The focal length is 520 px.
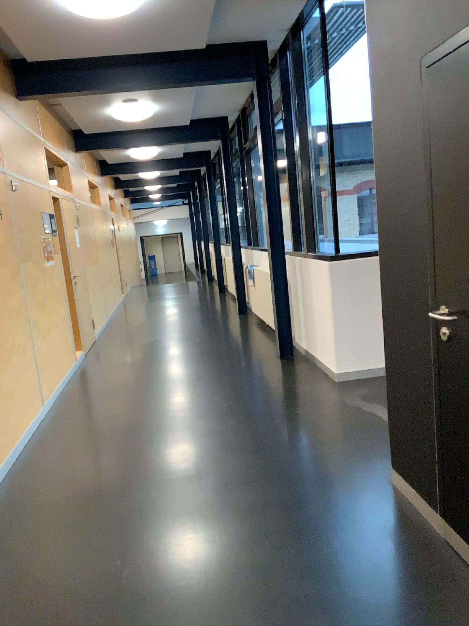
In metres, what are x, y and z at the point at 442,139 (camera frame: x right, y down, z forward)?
(0.76, -0.61, 1.89)

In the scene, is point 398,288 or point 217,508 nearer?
point 398,288

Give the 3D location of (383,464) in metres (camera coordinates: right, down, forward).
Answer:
(0.87, 0.92, 3.00)

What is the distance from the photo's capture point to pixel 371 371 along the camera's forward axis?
4512 millimetres

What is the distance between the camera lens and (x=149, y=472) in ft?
10.5

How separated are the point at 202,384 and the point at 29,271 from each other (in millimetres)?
1851

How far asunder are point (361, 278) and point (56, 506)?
9.55ft

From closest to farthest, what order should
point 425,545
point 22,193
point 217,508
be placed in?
point 425,545
point 217,508
point 22,193

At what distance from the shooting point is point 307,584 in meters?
2.06

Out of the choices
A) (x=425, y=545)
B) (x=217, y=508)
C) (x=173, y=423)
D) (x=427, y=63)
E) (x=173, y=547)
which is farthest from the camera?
(x=173, y=423)

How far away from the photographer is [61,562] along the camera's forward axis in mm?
2359

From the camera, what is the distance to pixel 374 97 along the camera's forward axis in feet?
7.64

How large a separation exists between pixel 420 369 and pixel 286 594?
107cm

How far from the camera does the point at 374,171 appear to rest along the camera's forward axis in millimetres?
2479

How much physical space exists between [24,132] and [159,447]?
3044 millimetres

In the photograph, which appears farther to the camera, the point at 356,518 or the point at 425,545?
the point at 356,518

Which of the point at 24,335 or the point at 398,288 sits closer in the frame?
the point at 398,288

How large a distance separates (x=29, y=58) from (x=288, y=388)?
11.9ft

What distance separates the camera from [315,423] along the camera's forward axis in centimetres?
372

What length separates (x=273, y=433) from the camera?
3619 millimetres

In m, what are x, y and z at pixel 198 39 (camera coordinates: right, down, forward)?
(-0.30, -2.23, 4.32)

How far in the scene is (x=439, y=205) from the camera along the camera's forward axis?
77.9 inches

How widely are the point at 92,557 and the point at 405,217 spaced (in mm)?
2098
